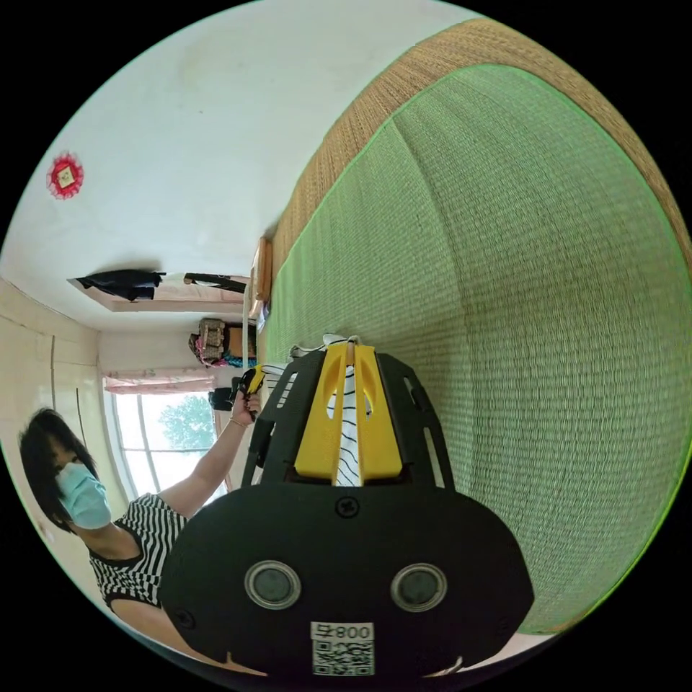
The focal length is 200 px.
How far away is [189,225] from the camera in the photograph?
0.64 metres

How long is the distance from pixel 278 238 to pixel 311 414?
34.98 inches

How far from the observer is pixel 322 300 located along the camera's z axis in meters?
0.39

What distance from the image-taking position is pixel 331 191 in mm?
349

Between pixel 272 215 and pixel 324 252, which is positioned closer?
pixel 324 252

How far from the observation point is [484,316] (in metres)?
0.13

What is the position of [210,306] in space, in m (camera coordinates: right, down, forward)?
(-1.515, -0.501, 1.860)

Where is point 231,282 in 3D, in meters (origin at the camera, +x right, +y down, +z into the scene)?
(-0.847, -0.502, 1.248)

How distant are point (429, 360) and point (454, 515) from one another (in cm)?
14.9

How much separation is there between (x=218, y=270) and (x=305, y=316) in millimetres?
1104

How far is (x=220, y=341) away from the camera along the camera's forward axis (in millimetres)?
2108

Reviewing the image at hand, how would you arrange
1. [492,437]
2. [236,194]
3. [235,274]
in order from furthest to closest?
[235,274]
[236,194]
[492,437]

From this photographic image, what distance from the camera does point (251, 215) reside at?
2.286 ft

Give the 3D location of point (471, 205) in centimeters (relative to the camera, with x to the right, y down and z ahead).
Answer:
(10.5, -12.8, 12.9)

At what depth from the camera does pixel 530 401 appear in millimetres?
102

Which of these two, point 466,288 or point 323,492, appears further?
point 466,288

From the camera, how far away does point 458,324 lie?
0.15 meters

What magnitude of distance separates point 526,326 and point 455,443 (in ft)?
0.35

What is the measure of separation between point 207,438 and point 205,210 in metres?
3.38

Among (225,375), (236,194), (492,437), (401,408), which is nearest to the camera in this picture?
(401,408)

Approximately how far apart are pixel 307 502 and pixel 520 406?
0.468ft

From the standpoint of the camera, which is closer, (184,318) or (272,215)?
(272,215)

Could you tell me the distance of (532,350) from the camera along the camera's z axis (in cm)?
10.3
